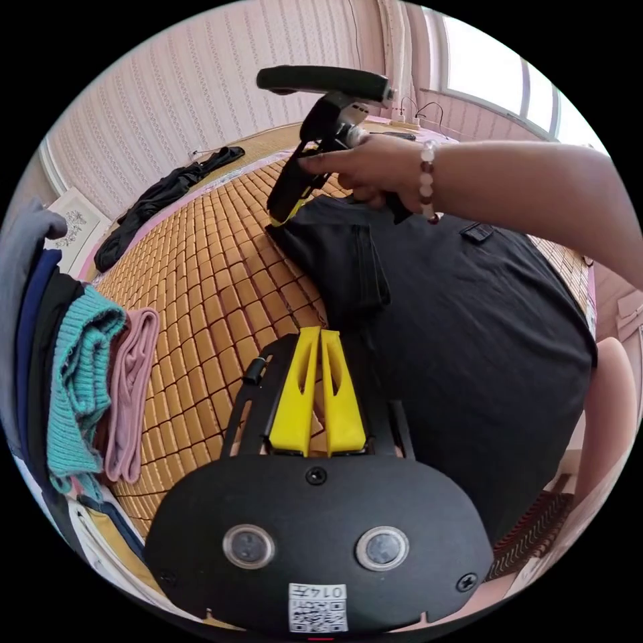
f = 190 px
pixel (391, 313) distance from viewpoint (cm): 19.9
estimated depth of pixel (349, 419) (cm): 6.8
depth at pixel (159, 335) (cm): 21.9
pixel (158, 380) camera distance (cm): 19.3
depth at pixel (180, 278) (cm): 26.1
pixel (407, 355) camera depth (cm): 17.8
